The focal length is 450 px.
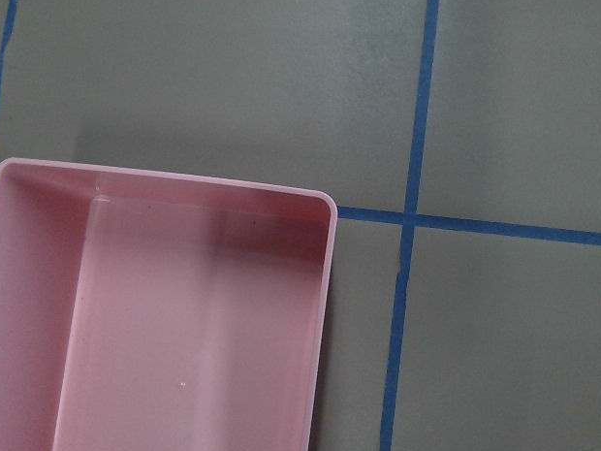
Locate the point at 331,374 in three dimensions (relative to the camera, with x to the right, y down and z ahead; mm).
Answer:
(26, 126, 379)

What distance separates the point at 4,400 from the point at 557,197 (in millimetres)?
468

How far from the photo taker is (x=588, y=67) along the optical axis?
1.224 feet

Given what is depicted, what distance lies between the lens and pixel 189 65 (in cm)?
41.9

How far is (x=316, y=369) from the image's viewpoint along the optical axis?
11.28 inches

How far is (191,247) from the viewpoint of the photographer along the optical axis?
0.401m

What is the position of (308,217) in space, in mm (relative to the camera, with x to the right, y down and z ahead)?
(7, -7, 377)

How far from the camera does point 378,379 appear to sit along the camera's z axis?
1.227 feet

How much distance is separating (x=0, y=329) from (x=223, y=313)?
167 millimetres

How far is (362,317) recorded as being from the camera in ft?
1.246

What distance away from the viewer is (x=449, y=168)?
1.250ft

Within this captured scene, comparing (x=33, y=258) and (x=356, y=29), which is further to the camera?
(x=356, y=29)

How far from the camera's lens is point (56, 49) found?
43.8 centimetres

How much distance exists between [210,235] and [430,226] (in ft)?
0.629

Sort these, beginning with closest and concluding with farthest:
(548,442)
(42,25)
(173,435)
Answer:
1. (548,442)
2. (173,435)
3. (42,25)

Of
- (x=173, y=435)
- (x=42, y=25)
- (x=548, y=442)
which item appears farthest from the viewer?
(x=42, y=25)

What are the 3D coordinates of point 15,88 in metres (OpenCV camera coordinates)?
(-0.280, -0.134, 0.440)

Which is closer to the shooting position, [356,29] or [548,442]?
[548,442]

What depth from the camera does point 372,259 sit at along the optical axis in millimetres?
383

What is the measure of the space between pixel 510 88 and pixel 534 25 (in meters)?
0.059

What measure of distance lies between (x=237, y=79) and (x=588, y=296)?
35.1 cm

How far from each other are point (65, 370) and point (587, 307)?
0.450 metres
